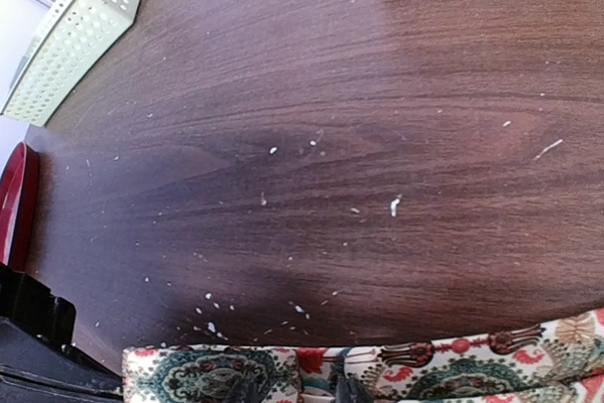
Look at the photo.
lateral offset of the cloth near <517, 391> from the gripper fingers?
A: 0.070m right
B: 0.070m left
A
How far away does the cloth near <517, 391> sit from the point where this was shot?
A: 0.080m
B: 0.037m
A
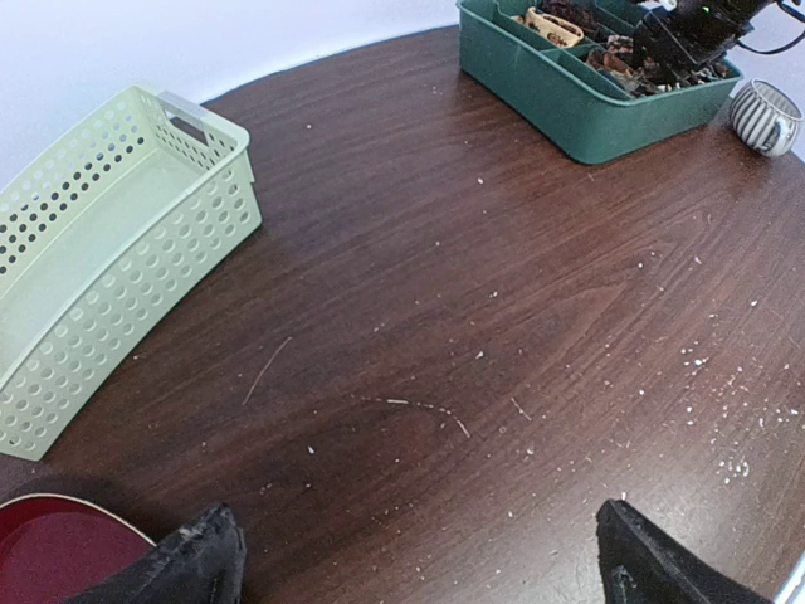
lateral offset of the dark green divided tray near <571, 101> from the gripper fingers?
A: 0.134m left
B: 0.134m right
B
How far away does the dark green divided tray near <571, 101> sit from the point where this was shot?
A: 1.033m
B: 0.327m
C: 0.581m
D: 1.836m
B
